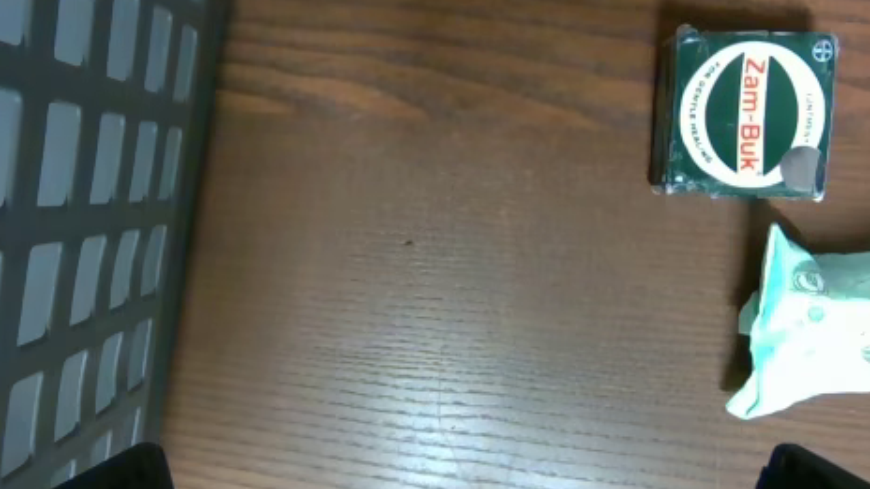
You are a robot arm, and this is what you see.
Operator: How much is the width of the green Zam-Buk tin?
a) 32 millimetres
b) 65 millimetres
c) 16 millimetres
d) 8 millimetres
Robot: b)
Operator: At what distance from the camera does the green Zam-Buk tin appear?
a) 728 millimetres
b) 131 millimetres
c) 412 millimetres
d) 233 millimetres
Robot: d)
